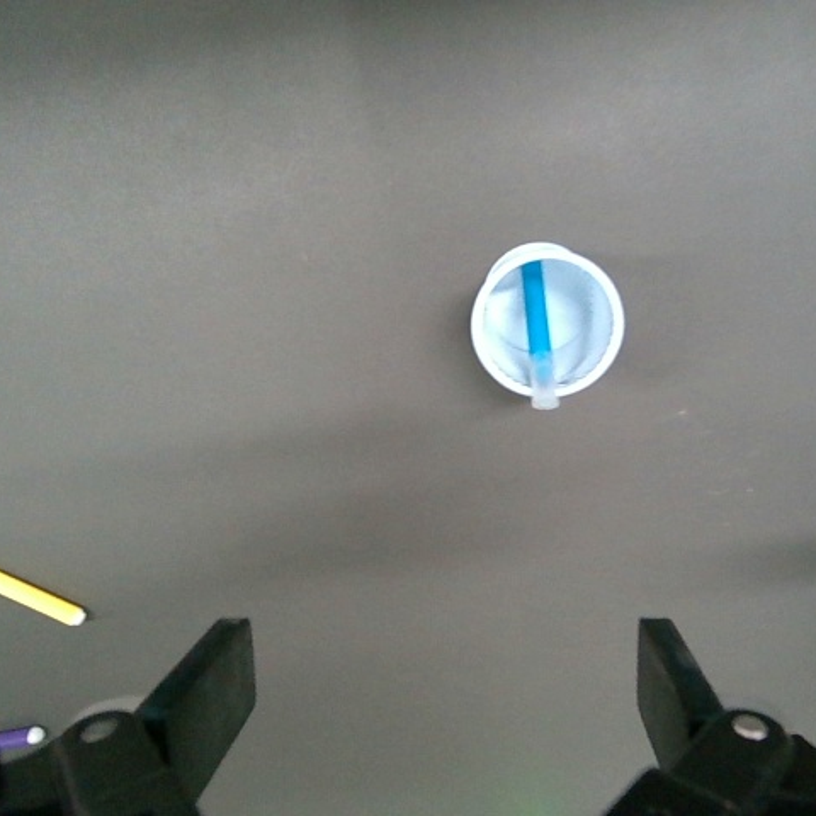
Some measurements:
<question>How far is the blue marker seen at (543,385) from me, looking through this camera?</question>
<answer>about 40.2 centimetres</answer>
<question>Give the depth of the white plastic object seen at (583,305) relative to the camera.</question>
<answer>about 48.6 centimetres</answer>
